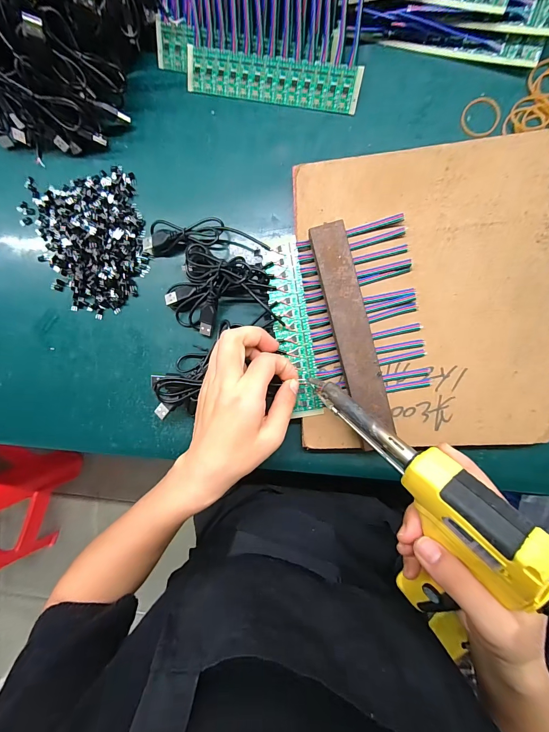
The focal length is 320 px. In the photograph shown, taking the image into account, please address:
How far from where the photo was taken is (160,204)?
1.103 ft

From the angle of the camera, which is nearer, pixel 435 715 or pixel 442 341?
pixel 435 715

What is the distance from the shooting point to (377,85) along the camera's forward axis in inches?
12.27

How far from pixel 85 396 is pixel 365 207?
333 mm

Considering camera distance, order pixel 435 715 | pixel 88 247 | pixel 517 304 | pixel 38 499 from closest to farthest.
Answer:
pixel 435 715 < pixel 517 304 < pixel 88 247 < pixel 38 499

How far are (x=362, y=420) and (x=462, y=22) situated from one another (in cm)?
35.8

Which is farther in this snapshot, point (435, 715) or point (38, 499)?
point (38, 499)

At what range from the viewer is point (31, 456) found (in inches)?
39.43

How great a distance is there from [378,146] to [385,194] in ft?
0.188

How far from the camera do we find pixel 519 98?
0.296 meters

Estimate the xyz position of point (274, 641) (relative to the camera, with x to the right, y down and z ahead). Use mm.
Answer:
(0, 164, 181)

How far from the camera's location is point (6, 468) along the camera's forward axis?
996mm

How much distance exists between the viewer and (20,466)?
1003 mm

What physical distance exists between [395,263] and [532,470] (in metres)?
0.225

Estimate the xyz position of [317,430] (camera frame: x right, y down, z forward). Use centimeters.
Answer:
(4.0, 6.1, 29.2)

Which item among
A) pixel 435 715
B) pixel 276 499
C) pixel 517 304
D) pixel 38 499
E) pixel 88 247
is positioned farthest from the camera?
pixel 38 499

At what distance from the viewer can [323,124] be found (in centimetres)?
31.8

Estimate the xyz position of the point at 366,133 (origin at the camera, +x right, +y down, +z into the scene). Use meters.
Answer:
(0.086, -0.217, 0.313)

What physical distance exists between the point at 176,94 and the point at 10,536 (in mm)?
1614

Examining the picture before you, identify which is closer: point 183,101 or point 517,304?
point 517,304

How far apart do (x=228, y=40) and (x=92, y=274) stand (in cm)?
25.0

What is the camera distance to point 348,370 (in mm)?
272

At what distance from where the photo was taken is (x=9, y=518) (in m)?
1.246
